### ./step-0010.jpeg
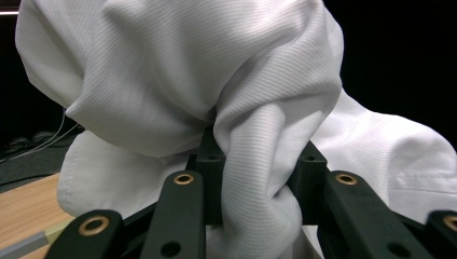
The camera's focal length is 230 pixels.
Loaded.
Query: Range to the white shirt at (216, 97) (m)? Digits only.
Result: 0.082
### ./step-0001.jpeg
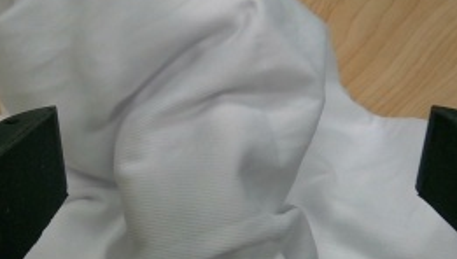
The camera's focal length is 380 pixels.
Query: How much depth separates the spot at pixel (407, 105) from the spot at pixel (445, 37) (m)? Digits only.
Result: 0.046
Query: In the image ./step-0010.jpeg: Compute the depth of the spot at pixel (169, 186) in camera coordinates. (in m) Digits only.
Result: 0.069
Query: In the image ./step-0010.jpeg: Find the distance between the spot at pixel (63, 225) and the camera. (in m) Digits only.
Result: 0.265
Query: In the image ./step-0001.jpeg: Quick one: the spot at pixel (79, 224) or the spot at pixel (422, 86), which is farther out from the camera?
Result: spot at pixel (422, 86)
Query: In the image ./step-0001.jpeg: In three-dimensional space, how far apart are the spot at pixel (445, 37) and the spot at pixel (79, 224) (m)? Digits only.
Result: 0.269
